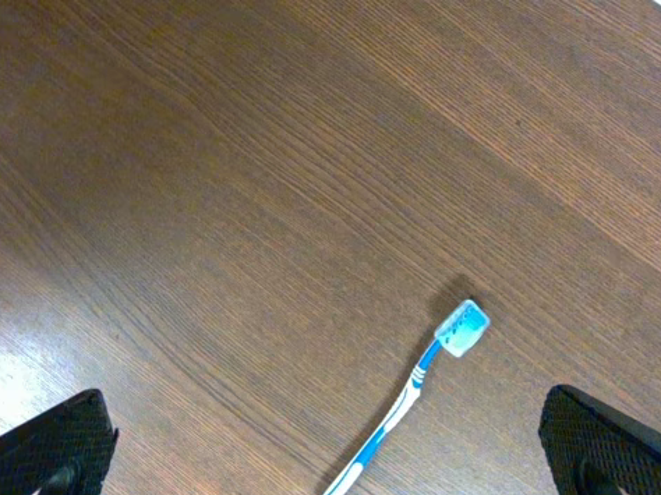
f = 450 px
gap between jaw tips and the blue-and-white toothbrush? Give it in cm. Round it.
Something like 24 centimetres.
